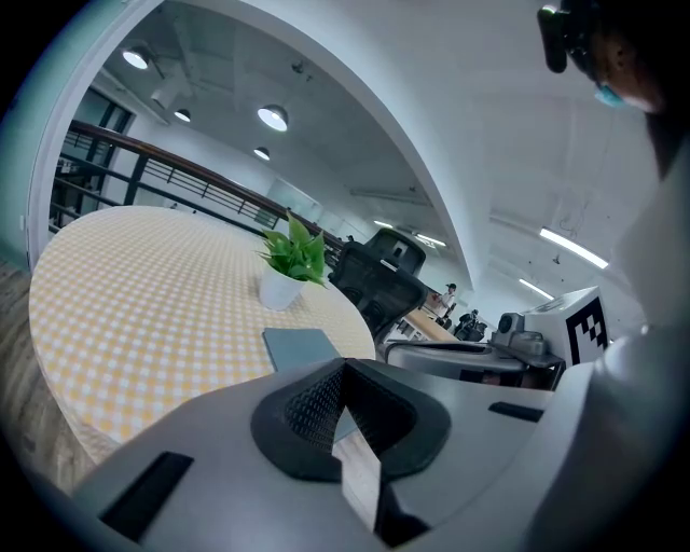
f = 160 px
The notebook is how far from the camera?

~0.29 m

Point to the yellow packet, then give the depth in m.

not in frame

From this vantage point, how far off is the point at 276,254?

~0.31 m

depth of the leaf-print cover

leaf-print cover not found

